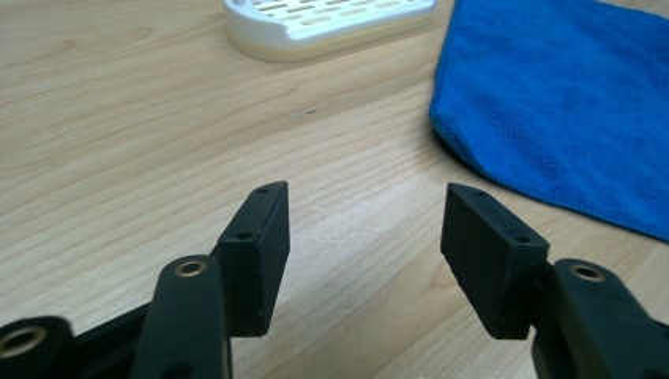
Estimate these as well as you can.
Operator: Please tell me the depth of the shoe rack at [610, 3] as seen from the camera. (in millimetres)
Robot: I can't see the shoe rack here.
